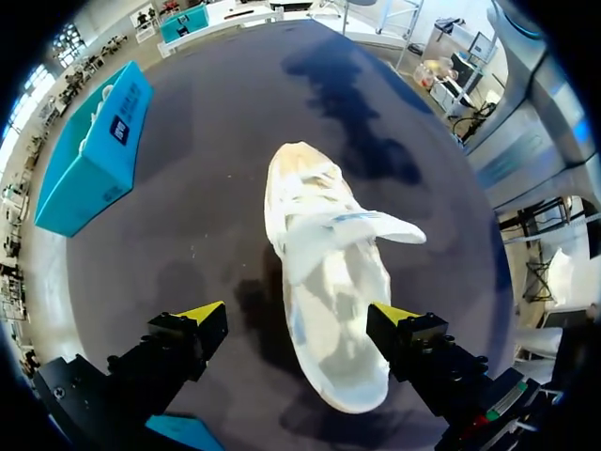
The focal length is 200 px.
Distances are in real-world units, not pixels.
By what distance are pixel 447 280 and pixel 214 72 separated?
0.644m

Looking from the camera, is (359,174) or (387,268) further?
(359,174)

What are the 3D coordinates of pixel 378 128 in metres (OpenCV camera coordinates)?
(0.139, -0.176, 0.291)

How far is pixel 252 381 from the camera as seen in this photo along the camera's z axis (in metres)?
0.199

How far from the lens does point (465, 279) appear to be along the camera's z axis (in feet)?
0.748

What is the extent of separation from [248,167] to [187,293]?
0.642ft

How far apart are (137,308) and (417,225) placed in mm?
444

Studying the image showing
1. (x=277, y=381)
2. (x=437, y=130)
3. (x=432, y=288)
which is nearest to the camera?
(x=277, y=381)

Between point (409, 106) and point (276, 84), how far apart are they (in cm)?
28.3

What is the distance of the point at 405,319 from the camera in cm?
7.1

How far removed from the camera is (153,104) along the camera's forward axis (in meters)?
0.324

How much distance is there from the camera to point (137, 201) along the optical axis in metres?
0.259

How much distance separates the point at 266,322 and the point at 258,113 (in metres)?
0.326

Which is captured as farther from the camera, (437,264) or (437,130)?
(437,130)

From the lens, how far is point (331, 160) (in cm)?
27.3

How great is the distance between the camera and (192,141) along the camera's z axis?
11.25 inches

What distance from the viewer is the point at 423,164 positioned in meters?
0.275

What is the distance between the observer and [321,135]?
0.932ft

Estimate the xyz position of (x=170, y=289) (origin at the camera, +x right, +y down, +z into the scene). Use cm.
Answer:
(-17.8, 8.3, 22.7)

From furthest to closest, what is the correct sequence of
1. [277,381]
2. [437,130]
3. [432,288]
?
[437,130], [432,288], [277,381]

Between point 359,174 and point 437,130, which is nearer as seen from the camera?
point 359,174

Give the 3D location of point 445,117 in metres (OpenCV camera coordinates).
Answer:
(1.434, -1.094, 1.298)

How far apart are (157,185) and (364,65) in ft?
1.755
